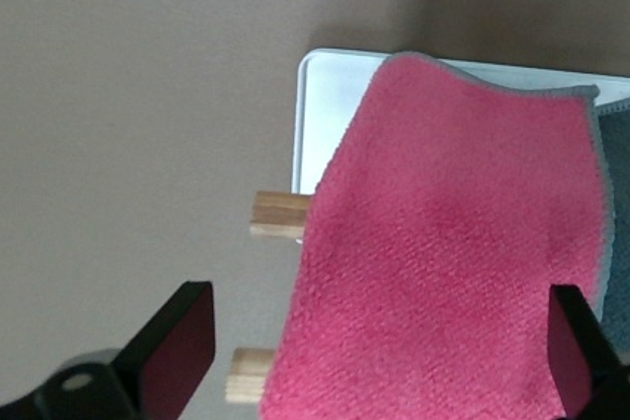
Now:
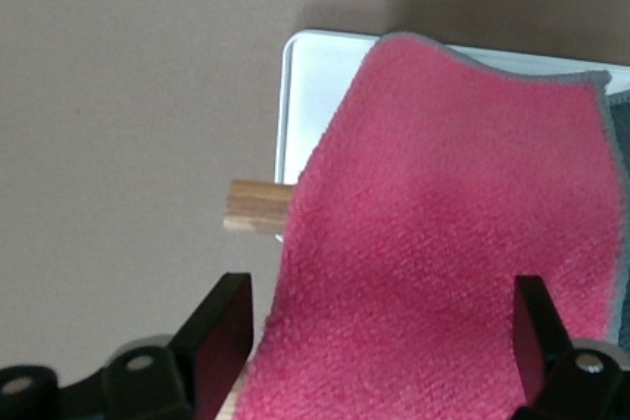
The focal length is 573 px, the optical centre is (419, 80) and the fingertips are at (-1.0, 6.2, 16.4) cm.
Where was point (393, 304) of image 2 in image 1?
[399, 299]
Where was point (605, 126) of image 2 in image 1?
[593, 136]
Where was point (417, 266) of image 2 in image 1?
[420, 266]
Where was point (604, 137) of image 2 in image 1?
[591, 147]
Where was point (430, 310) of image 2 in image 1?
[432, 304]
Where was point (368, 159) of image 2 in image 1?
[377, 171]
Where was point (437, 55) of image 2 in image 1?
[440, 72]
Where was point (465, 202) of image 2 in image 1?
[463, 209]
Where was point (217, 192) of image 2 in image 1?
[239, 198]
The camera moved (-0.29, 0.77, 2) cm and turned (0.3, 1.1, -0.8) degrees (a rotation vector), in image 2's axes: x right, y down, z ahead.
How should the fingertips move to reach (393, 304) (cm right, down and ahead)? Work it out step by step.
Same point in image 1: (399, 299)
Lens distortion: small
Without the rotation = (399, 299) rotated by (-0.3, -1.1, 0.8) degrees = (385, 302)
Parallax in x = 385 - 393 = -8 px, too small to triangulate
Depth by eye ~ 15.1 cm
Right of the camera = (x - centre x) * depth / focal length = (393 - 419) * 15.1 / 573 = -0.7 cm
Down from the camera = (y - centre y) * depth / focal length = (304 - 80) * 15.1 / 573 = 5.9 cm
From the fingertips = (right, down, depth) - fingertips = (-0.7, 5.9, 15.1) - (-1.0, 6.2, 16.4) = (0.3, -0.3, -1.3) cm
Would closing now pinch that exact spot? yes
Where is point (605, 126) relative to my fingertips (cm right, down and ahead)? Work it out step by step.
Same point in image 1: (593, 136)
Lens distortion: small
Without the rotation = (593, 136) rotated by (-0.3, -1.1, 0.8) degrees = (580, 141)
Parallax in x = 580 - 605 = -25 px
Pixels from centre = 580 - 419 = 161 px
Depth = (focal length * move right - pixels from centre * move ahead) / parallax = (573 * (-0.29) - 161 * 2) / (-25) = (-166.17 - 322) / (-25) = -488.17 / (-25) = 19.5 cm
Right of the camera = (x - centre x) * depth / focal length = (605 - 419) * 19.5 / 573 = 6.3 cm
Down from the camera = (y - centre y) * depth / focal length = (126 - 80) * 19.5 / 573 = 1.6 cm
From the fingertips = (right, down, depth) - fingertips = (6.3, 1.6, 19.5) - (-1.0, 6.2, 16.4) = (7.3, -4.6, 3.1) cm
Would closing now pinch that exact spot? no
